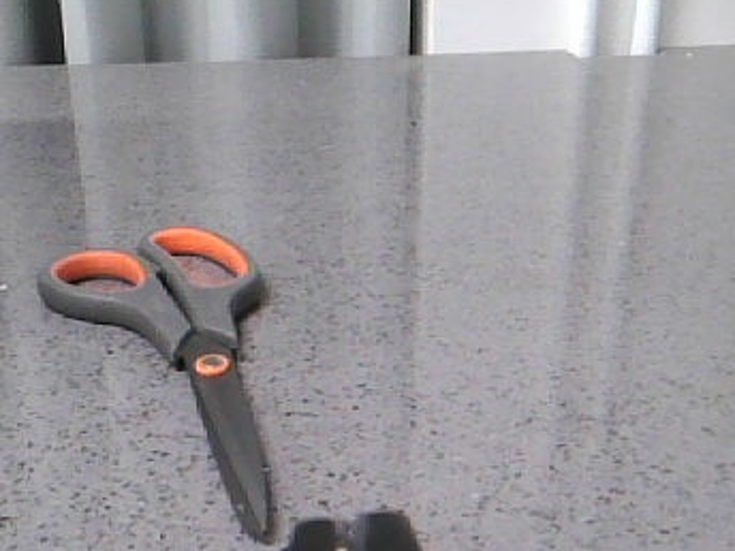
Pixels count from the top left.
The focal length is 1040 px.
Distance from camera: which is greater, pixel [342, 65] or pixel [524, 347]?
pixel [342, 65]

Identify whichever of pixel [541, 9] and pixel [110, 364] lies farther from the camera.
pixel [541, 9]

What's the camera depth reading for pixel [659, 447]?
300 millimeters

